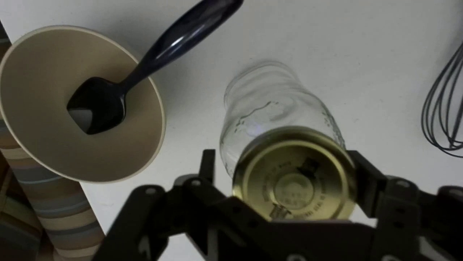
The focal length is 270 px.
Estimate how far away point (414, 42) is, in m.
0.272
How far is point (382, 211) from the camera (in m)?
0.093
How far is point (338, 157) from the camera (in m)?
0.143
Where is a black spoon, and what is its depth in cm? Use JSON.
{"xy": [97, 102], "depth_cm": 26.5}
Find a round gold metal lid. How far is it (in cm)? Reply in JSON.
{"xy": [294, 175], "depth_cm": 14.7}
